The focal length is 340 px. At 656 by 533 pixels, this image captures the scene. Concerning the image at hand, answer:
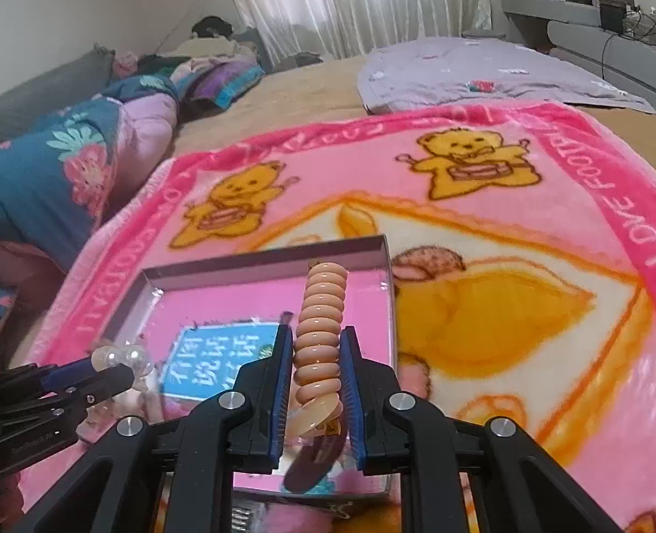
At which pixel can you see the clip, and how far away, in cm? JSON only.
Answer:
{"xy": [123, 358], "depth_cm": 18.9}

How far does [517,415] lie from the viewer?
0.617ft

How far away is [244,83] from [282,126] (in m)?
0.68

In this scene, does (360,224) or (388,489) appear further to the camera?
(360,224)

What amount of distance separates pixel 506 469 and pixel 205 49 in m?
2.44

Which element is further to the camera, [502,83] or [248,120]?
[248,120]

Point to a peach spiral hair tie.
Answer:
[318,327]

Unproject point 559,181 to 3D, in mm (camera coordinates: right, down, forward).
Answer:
(303, -106, 348)

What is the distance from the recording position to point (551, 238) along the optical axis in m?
0.29

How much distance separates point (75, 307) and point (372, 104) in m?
0.69

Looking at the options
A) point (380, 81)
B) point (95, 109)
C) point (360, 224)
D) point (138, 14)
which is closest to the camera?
point (360, 224)

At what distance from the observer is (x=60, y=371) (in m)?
0.17

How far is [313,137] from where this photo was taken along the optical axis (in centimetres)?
60.7

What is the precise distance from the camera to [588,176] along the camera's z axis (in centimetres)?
33.8

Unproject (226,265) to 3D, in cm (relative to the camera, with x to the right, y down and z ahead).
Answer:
(-11.1, -0.1, 35.4)

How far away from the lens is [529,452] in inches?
2.13

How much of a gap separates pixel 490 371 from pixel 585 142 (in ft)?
1.45

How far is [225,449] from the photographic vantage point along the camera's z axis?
61 millimetres

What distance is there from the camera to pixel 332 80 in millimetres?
1025
